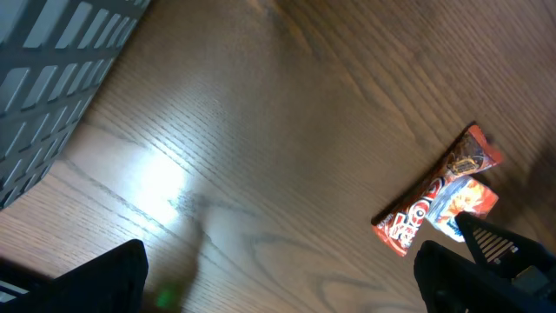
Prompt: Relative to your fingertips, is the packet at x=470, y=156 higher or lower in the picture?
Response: higher

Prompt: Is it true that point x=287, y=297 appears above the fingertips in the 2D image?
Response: no

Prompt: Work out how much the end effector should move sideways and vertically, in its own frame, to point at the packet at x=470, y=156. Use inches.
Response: 8.7 in right / 2.8 in down

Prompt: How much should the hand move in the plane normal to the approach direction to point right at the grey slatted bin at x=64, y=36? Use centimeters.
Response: 11.5 cm left / 6.5 cm up

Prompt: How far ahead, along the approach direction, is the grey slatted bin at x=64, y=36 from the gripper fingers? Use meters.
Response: about 0.092 m

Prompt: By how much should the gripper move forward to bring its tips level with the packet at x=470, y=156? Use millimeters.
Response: about 221 mm

